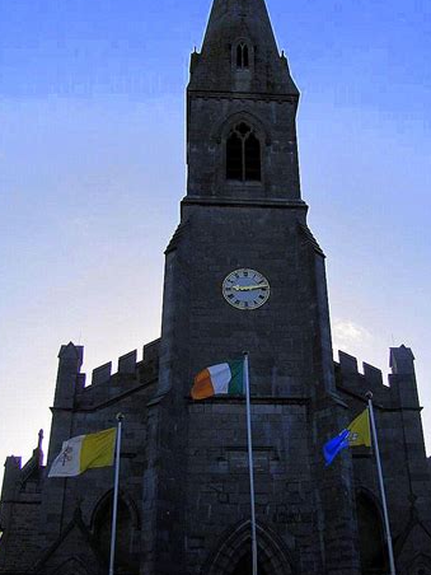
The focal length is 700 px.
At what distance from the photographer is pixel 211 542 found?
69.6ft

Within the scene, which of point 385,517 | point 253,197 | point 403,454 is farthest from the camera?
point 253,197

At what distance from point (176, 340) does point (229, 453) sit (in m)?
4.29

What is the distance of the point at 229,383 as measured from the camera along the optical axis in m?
22.2

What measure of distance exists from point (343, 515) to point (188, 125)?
18998mm

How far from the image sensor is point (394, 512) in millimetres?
23248

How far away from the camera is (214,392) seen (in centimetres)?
2209

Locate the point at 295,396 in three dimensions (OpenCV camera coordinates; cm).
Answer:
(274, 371, 2394)

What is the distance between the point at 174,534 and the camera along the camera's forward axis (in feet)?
68.4

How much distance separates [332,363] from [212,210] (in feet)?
27.5

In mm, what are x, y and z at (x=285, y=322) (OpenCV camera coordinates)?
(2571, 1283, 25752)

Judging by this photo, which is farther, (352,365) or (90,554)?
(352,365)

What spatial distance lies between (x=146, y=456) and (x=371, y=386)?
9.14 m

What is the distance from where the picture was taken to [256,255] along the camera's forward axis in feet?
90.4

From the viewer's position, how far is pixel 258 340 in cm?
2526

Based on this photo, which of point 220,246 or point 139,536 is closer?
point 139,536

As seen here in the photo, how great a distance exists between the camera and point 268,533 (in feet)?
70.2

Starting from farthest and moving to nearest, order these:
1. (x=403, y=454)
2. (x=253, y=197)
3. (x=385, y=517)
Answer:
(x=253, y=197) > (x=403, y=454) > (x=385, y=517)

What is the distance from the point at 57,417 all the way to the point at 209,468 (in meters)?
5.85

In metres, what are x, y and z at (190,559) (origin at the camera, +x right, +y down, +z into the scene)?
(-0.75, 8.03, 20.92)

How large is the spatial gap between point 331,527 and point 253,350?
670 centimetres

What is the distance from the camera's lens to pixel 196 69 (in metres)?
33.4

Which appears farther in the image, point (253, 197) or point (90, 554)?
point (253, 197)
